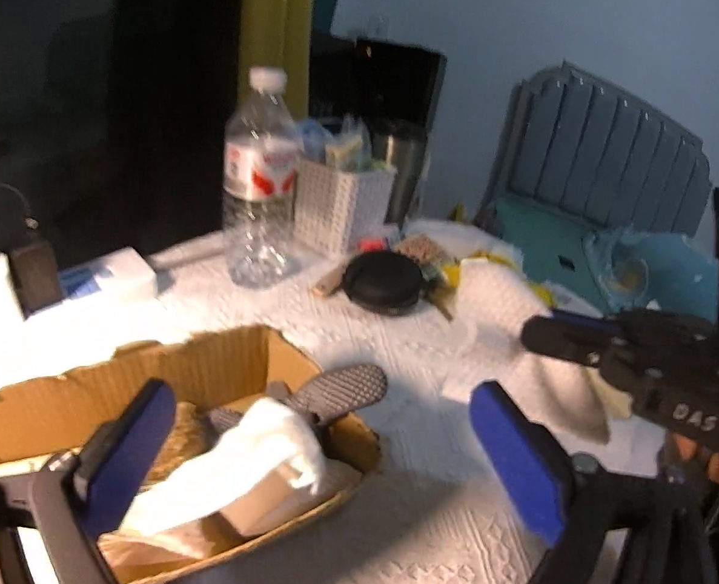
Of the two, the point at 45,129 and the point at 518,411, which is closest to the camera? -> point at 518,411
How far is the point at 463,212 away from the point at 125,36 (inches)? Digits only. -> 75.0
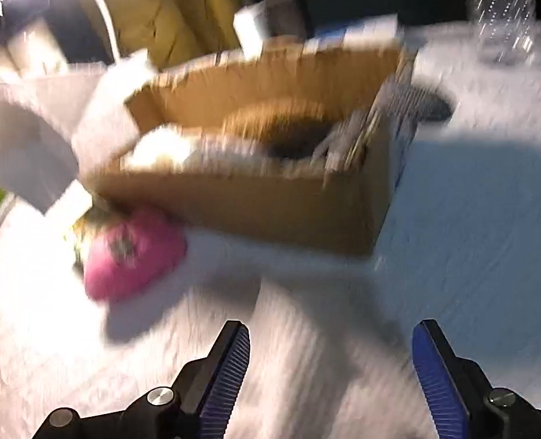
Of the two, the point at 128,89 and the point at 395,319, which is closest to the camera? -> point at 395,319
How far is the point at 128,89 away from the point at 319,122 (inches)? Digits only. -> 13.1
